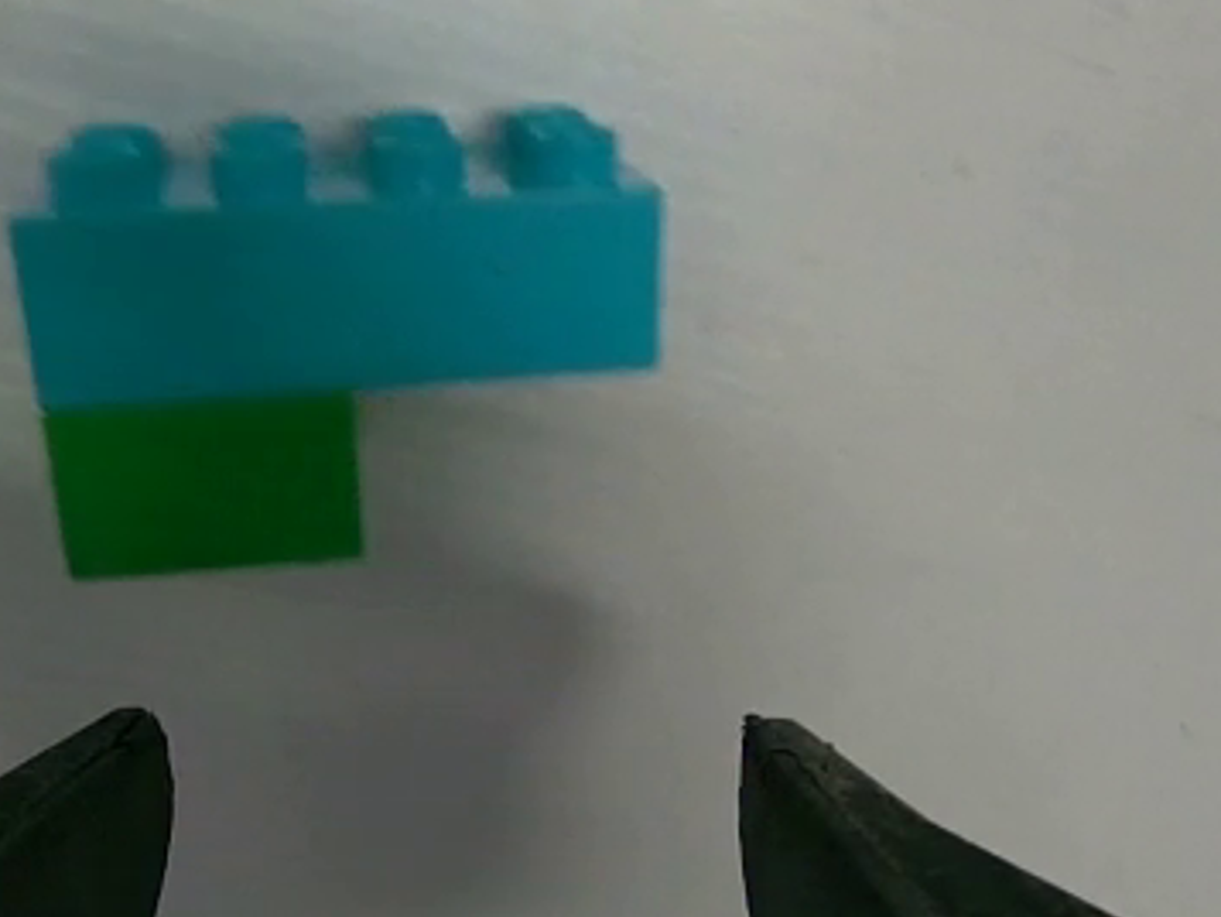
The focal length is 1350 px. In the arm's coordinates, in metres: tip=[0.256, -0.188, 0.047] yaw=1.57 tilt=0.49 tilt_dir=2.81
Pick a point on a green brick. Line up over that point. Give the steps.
Green brick: pixel (230, 480)
Where the gripper would land: (412, 603)
Gap right in the image ≈ -0.022 m
Gap up in the image ≈ 0.030 m
Image right, in the arm's axes = (cos(yaw), sin(yaw)) = (cos(1.57), sin(1.57)) = (0.001, 1.000)
Image up, in the arm's axes = (-sin(yaw), cos(yaw)) = (-1.000, 0.001)
Move = gap right * image right + gap up * image up = -0.022 * (0.001, 1.000) + 0.030 * (-1.000, 0.001) = (-0.030, -0.022) m
New position = tip + move = (0.256, -0.188) + (-0.030, -0.022) = (0.226, -0.210) m
Length of the move = sqrt((-0.030)^2 + (-0.022)^2) = 0.037 m
Already lined up (within 0.02 m)? 0.037 >= 0.02, so no
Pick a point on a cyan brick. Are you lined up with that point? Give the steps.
Cyan brick: pixel (268, 265)
Where the gripper would land: (412, 603)
Gap right in the image ≈ -0.016 m
Gap up in the image ≈ 0.052 m
Image right, in the arm's axes = (cos(yaw), sin(yaw)) = (cos(1.57), sin(1.57)) = (0.001, 1.000)
Image up, in the arm's axes = (-sin(yaw), cos(yaw)) = (-1.000, 0.001)
Move = gap right * image right + gap up * image up = -0.016 * (0.001, 1.000) + 0.052 * (-1.000, 0.001) = (-0.052, -0.016) m
New position = tip + move = (0.256, -0.188) + (-0.052, -0.016) = (0.204, -0.204) m
Length of the move = sqrt((-0.052)^2 + (-0.016)^2) = 0.054 m
Lined up (within 0.02 m)? 0.054 >= 0.02, so no
